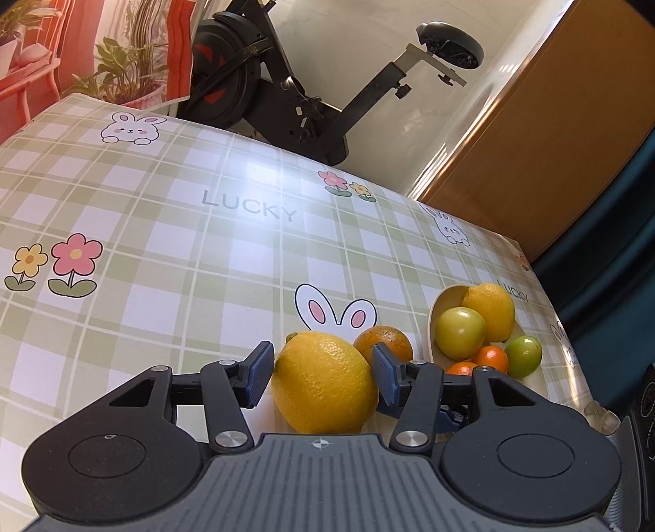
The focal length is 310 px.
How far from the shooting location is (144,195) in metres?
0.221

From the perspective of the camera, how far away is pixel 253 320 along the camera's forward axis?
201 mm

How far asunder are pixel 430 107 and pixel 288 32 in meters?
0.673

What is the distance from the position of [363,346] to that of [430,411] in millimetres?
120

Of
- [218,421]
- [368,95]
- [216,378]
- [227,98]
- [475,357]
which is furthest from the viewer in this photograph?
[227,98]

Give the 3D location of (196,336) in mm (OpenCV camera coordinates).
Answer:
(-77, 37, 175)

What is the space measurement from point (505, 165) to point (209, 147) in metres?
0.549

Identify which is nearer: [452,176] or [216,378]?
[216,378]

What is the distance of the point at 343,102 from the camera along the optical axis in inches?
44.39

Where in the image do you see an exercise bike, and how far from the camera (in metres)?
(294,102), 0.702 metres

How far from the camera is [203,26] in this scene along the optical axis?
0.735 m

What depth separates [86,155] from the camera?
0.214 metres

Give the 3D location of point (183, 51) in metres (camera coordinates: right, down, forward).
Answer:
(-0.447, -0.734, 0.722)

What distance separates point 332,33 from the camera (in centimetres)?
92.9

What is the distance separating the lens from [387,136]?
1226mm

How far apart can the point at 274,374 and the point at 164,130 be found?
30.0 centimetres

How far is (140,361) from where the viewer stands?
149 mm

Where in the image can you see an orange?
(385, 343)

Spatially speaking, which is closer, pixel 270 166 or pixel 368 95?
pixel 270 166

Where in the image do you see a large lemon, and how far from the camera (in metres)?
(323, 388), 0.131 metres
